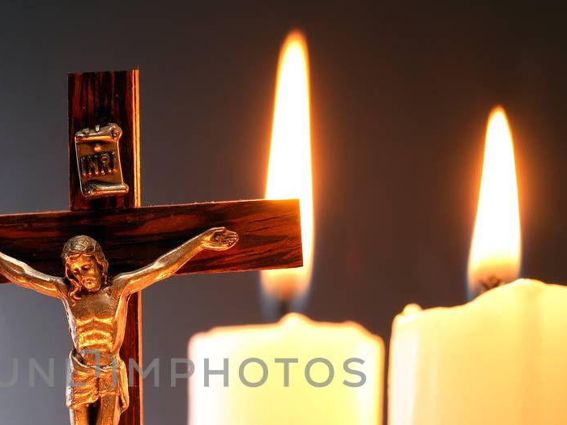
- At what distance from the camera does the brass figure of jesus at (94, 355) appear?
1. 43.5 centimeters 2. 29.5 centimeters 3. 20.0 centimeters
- 2. 29.5 centimeters
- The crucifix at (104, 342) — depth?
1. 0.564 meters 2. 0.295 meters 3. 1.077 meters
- 2. 0.295 meters
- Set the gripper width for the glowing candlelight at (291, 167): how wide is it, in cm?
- 0.5 centimeters
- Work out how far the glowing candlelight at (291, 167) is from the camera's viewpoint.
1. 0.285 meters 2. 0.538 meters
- 1. 0.285 meters
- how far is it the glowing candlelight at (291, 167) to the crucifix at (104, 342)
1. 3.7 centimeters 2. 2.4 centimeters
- 1. 3.7 centimeters
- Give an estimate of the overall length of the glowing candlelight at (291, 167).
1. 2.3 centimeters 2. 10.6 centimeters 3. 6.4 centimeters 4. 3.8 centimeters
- 4. 3.8 centimeters
